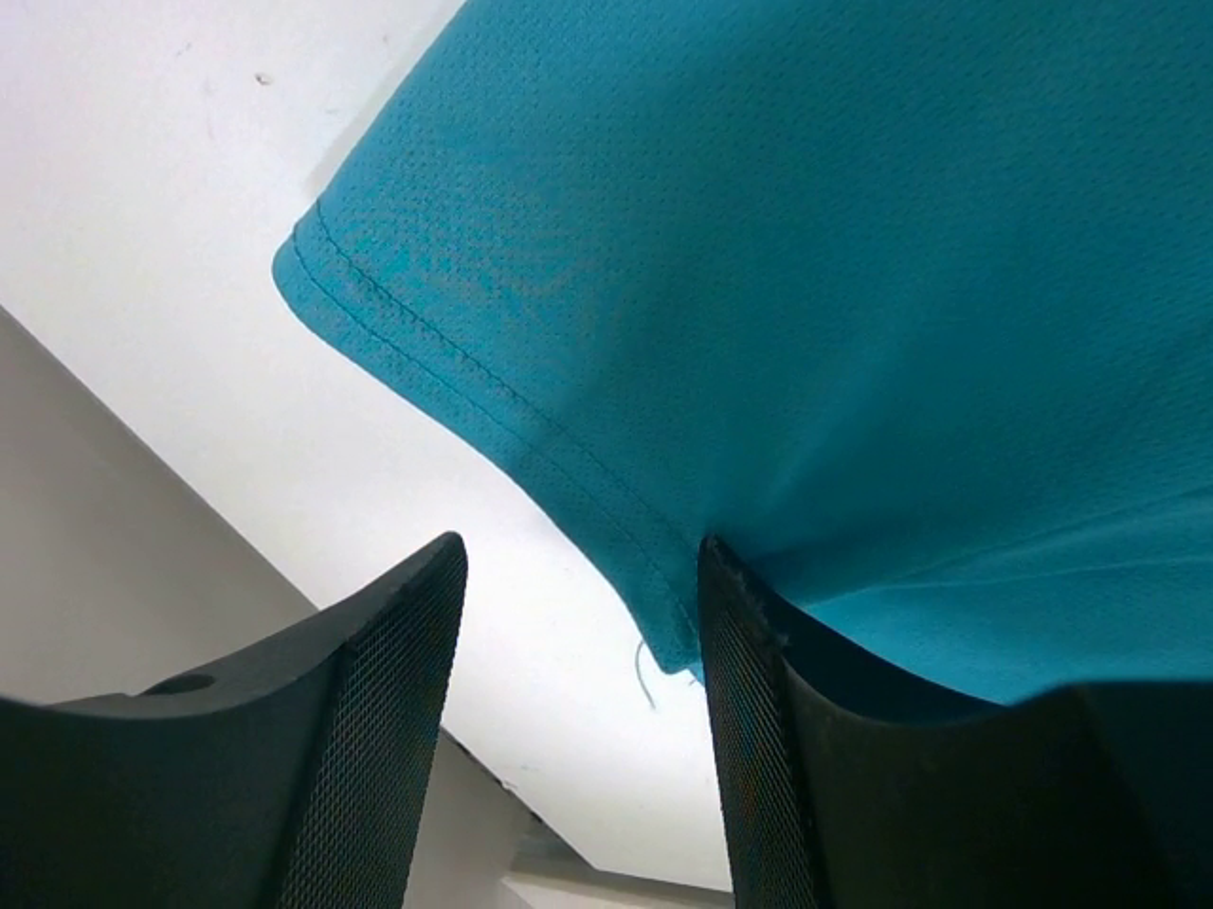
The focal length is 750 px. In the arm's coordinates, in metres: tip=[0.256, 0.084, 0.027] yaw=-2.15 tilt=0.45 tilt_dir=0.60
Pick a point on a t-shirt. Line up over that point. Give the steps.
T-shirt: at (851, 247)
Spot straight below the gripper: (584, 531)
Gap right in the image ≈ 0.037 m
Gap up in the image ≈ 0.065 m
Image right, in the arm's axes = (cos(yaw), sin(yaw)) = (cos(-2.15), sin(-2.15)) = (-0.547, -0.837)
Image up, in the arm's axes = (-sin(yaw), cos(yaw)) = (0.837, -0.547)
Move = gap right × image right + gap up × image up = 0.037 × (-0.547, -0.837) + 0.065 × (0.837, -0.547) = (0.034, -0.067) m
New position = tip + move = (0.256, 0.084) + (0.034, -0.067) = (0.290, 0.017) m
Distance to move = √(0.034² + (-0.067)²) = 0.075 m
Lined up before moving (within 0.02 m)? 0.075 ≥ 0.02, so no
